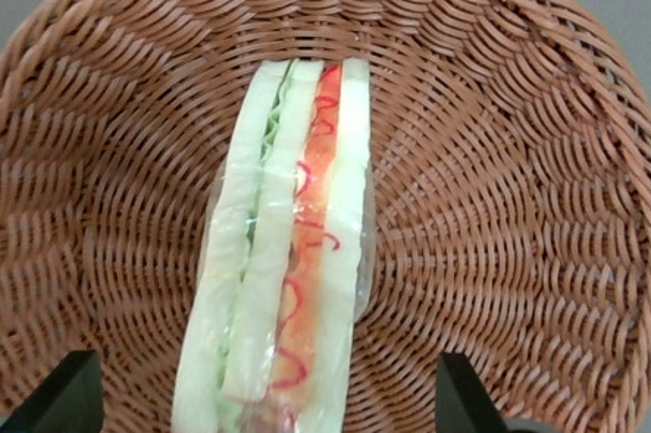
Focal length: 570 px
<question>How far sideways must you move the gripper to be aligned with the basket @ (532, 187)?</question>
<answer>It's 11.3cm right.</answer>
<question>How much up or down, in gripper terms, separates the jaws' aim from the basket @ (532, 187)?</question>
<answer>Approximately 3.2cm up.</answer>
<question>Distance of the sandwich @ (279, 291) from the gripper fingertips?</question>
<answer>I'd put it at 2.0cm.</answer>
